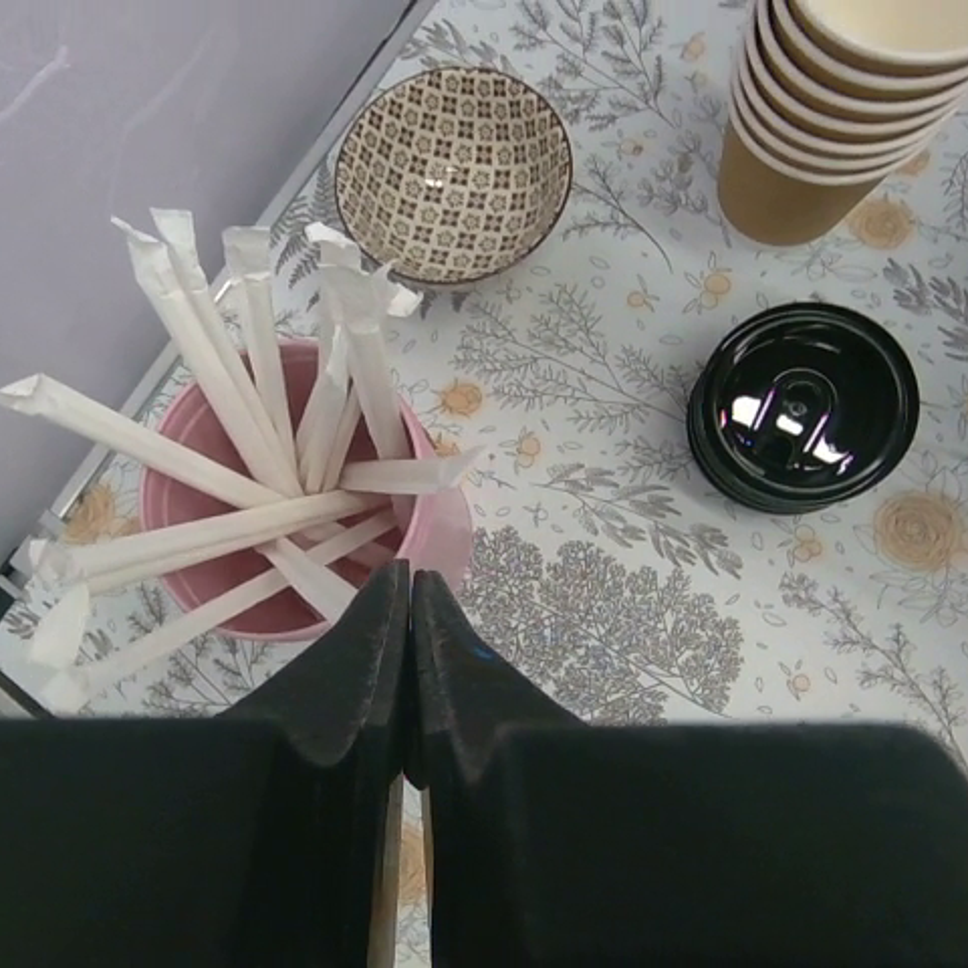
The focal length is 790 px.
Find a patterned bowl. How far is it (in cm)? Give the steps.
Position in the image: (454, 172)
Endpoints: (335, 177), (571, 177)
Span in pixels = 571 − 335 = 236 px
True span ≈ 11.7 cm
Depth = focal length × true span / span in pixels = 790 × 11.7 / 236 = 39.2 cm
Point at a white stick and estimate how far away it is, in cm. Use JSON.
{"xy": [67, 694], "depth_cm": 22.9}
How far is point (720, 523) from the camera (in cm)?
39.6
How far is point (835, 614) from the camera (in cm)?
38.0
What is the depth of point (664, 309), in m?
0.419
